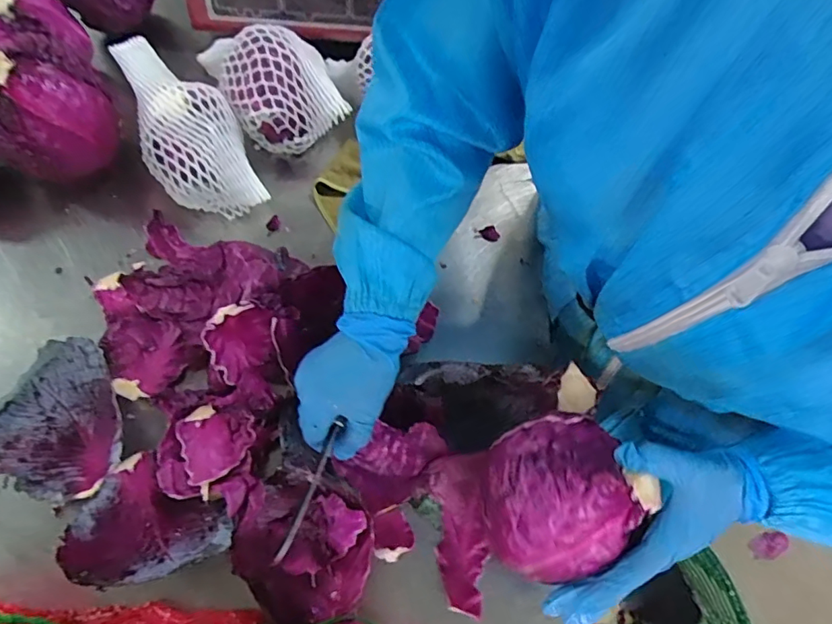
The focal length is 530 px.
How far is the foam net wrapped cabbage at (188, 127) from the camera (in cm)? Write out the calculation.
Edge pixels: (144, 37), (222, 216)
Real size ≈ 19.1 cm
Apparent size = √((222 − 144)² + (216 − 37)²) = 195 px
Depth = focal length × real size / apparent size = 530 × 19.1 / 195 = 51.9 cm
